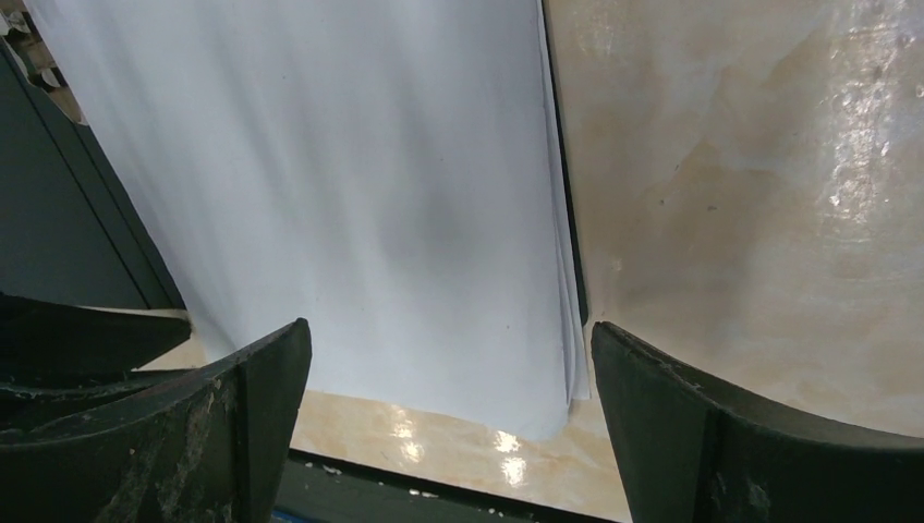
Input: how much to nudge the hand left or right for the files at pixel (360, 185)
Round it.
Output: Left 3 centimeters.
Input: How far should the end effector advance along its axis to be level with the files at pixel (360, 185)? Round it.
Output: 5 centimeters.
